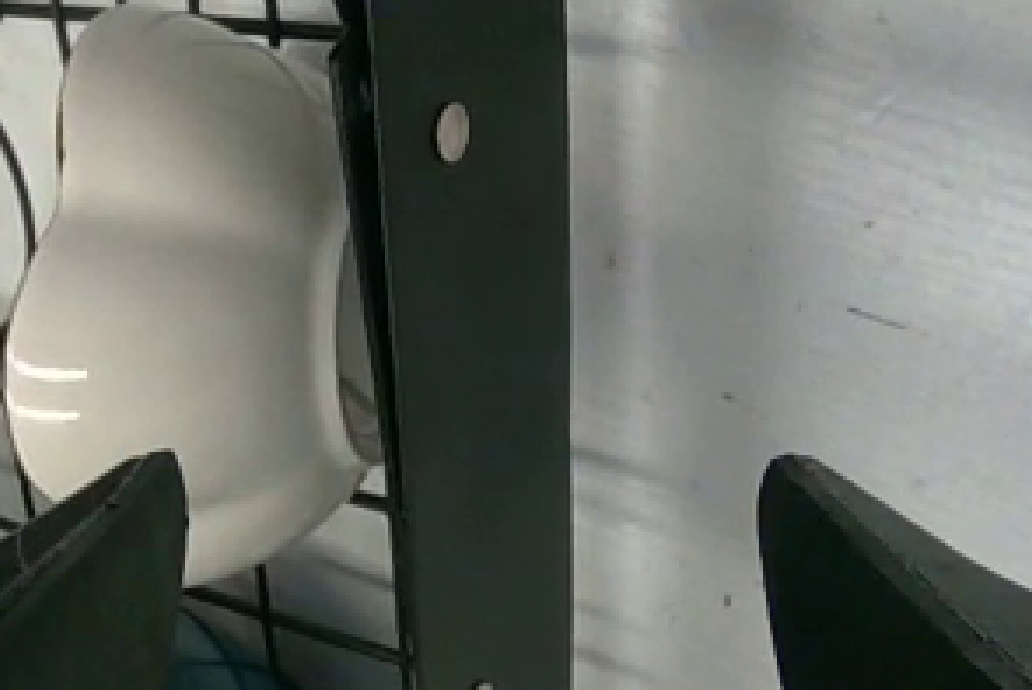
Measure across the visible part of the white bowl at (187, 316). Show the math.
Real span: about 9.3 cm
Edges: (136, 9), (213, 578)
Apparent span = sqrt((213 - 136)^2 + (578 - 9)^2) = 574 px
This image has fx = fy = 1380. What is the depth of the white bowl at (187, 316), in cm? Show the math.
Distance = focal length * real span / apparent span = 1380 * 9.3 / 574 = 22.4 cm
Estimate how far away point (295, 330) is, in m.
0.216
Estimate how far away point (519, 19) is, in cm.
19.0
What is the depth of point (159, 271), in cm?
20.5
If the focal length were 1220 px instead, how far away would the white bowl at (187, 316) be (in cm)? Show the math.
Distance = focal length * real span / apparent span = 1220 * 9.3 / 574 = 19.8 cm
